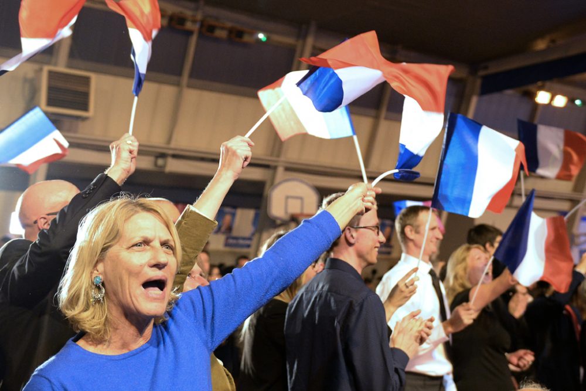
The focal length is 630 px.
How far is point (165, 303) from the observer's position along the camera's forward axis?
1.52 m

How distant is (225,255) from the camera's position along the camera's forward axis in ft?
30.9

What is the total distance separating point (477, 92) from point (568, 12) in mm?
2525

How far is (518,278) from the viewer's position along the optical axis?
351cm

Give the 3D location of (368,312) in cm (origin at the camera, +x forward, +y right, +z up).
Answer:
(234, 28, -43)

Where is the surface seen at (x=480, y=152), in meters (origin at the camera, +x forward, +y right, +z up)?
(3.36, 0.99, 0.23)

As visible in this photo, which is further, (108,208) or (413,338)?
(413,338)

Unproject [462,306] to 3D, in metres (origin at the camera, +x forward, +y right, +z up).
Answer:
(3.04, 0.81, -0.53)

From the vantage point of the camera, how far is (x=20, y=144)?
3.18 meters

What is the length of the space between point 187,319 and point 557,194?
10771 millimetres

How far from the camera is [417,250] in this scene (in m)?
3.59

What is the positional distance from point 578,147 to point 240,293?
4.48 metres

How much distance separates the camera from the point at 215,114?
8.43 metres

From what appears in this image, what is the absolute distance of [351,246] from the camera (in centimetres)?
263

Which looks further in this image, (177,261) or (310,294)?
(310,294)

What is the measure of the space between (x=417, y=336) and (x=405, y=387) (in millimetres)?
856

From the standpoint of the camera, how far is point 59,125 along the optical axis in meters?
7.39

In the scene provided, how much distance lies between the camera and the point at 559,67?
870 cm

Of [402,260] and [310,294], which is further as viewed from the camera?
[402,260]

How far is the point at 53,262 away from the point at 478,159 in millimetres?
2249

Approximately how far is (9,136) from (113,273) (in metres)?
1.92

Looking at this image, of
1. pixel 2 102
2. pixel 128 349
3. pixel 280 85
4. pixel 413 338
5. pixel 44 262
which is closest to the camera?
pixel 128 349

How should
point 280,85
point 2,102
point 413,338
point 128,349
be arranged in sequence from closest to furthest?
point 128,349 < point 413,338 < point 280,85 < point 2,102
